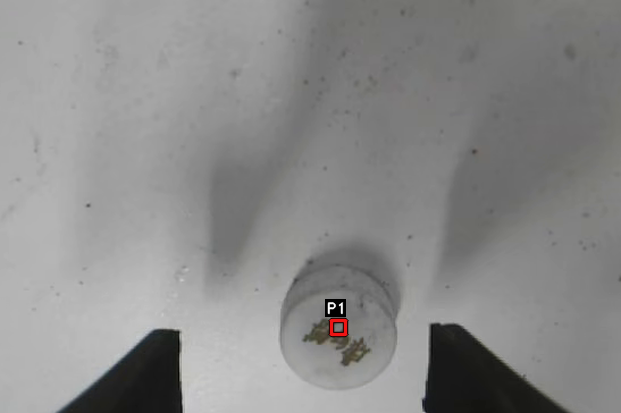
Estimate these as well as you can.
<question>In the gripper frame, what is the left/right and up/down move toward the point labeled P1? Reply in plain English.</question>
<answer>About 0.8 centimeters right and 0.3 centimeters up.</answer>
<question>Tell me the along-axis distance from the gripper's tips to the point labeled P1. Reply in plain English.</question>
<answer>Something like 1.1 centimeters.</answer>
